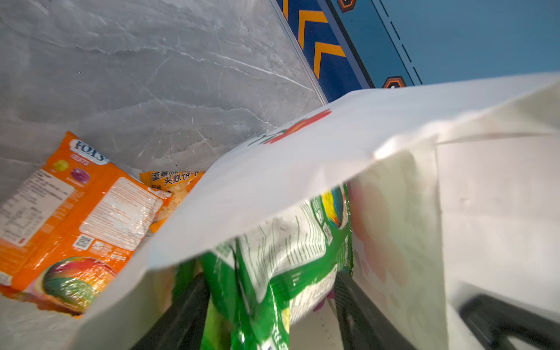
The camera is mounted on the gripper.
Setting something down next to the green packet seen at x=271, y=271 but not between the orange packet seen at x=76, y=218 and the green packet seen at x=271, y=271, which side of the green packet seen at x=271, y=271 should it go, left or right? Answer in JSON.
Answer:
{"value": "right"}
If the orange packet seen at x=76, y=218 drifted to the right in the image and the green packet seen at x=271, y=271 didn't move, would the two get closer horizontally? Answer in JSON.
Answer:
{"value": "yes"}
Suppose someone stood far beyond both objects, looking straight back toward the camera. Which would be nearer to them, the green packet seen at x=271, y=271 or the orange packet seen at x=76, y=218? Answer in JSON.
Answer:
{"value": "the orange packet"}
If a lamp at the camera lit two equally pale objects, which would get less light, the green packet seen at x=271, y=271 or the orange packet seen at x=76, y=218? Answer in JSON.
Answer:
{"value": "the orange packet"}
